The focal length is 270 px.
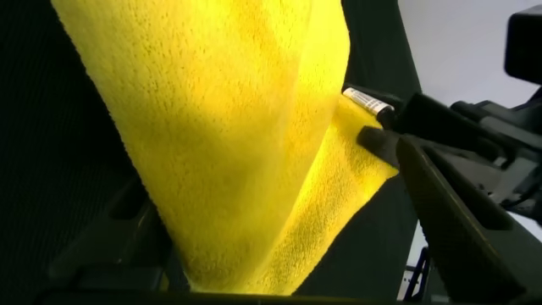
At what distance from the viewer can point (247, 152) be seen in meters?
0.088

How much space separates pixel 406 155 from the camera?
0.361 ft

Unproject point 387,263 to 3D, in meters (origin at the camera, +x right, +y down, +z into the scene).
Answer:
(0.159, 0.147, 0.356)

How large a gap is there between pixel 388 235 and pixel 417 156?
1.001ft

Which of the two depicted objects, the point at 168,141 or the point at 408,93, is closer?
the point at 168,141

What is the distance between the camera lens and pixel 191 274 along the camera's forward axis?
0.273 ft

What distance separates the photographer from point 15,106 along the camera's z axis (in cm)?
11.2

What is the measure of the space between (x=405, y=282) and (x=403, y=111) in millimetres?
346

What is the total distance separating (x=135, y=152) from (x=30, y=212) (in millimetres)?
75

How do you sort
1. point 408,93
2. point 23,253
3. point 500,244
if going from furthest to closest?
point 408,93 > point 23,253 > point 500,244

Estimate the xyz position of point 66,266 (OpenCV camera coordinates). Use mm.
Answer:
(-46, 26, 62)

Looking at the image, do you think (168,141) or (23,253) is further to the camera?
(23,253)

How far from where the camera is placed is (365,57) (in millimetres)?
362

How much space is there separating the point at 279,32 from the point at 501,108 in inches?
6.85

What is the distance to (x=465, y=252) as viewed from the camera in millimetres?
75

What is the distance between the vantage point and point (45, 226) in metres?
0.115

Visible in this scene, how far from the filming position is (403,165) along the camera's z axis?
0.366ft

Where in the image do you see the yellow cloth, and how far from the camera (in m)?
(229, 126), 0.084 m
